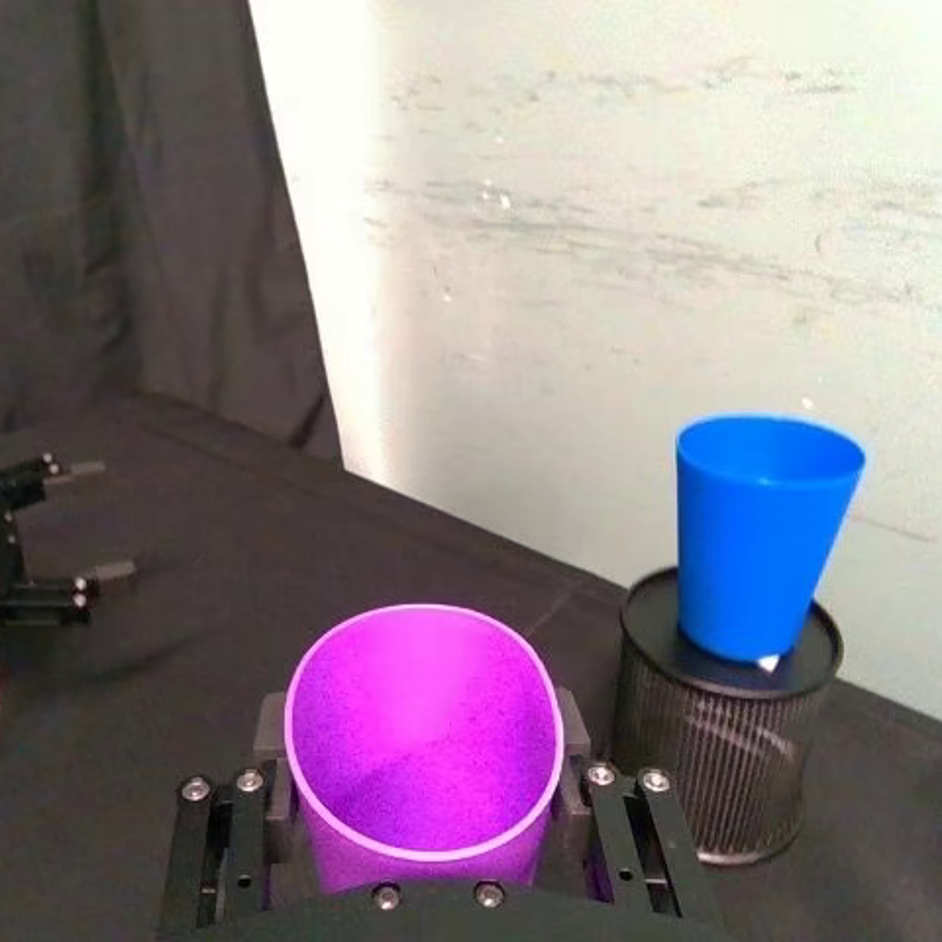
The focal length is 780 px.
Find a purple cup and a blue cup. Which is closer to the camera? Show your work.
Purple cup: at (422, 711), depth ≈ 17.2 cm
Blue cup: at (758, 574), depth ≈ 27.4 cm
Depths: 17.2 < 27.4
Closer: purple cup
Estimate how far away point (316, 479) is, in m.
0.666
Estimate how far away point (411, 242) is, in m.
0.909
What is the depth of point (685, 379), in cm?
70.8
